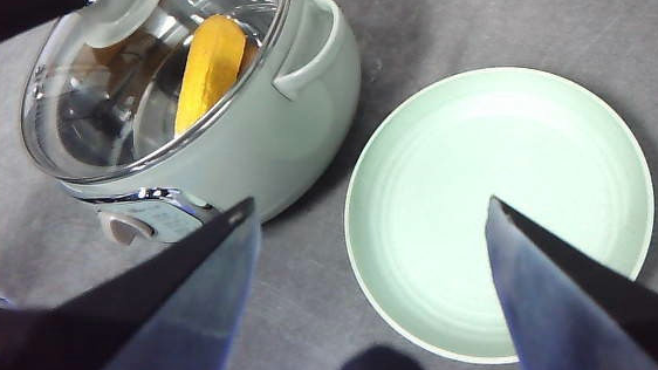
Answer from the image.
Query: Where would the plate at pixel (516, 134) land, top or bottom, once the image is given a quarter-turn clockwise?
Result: bottom
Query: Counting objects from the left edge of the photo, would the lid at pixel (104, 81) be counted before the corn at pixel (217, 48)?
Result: yes
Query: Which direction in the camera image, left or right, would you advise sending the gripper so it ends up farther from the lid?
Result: right
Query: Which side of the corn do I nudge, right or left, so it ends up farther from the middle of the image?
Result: right
